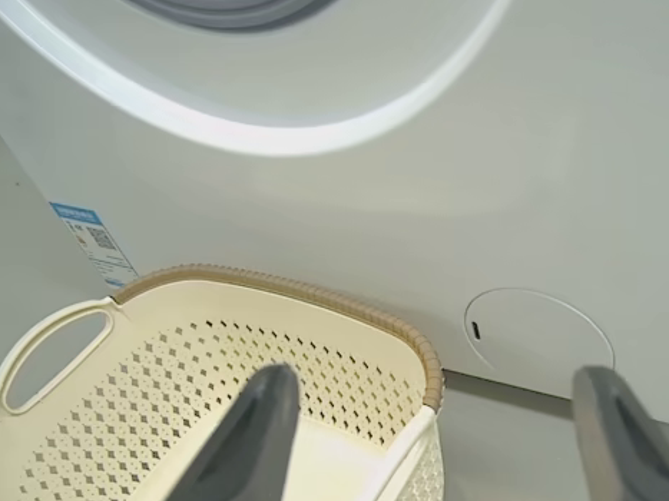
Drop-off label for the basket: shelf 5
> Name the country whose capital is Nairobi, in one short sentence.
Nairobi is the capital of Kenya.
> What's the z-distance of point (421, 138) from the camera?
0.423 m.
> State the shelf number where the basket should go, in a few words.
Shelf 5
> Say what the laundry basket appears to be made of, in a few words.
Molded plastic
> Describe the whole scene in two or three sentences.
A cream basket with a tan braided-look rim and patterned holes sits in front of a white front-loading appliance. Part of the appliance's round door shows at the top, with a round cover near its bottom right and a blue and white label to the left. Two dark, blurry gripper fingers reach in from the bottom edge.
> How far does the camera sit from point (186, 178)?
0.553 m.
> How far back from the lens is the white washing machine at (494, 165)?
0.409 m.
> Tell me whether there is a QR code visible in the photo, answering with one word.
Yes
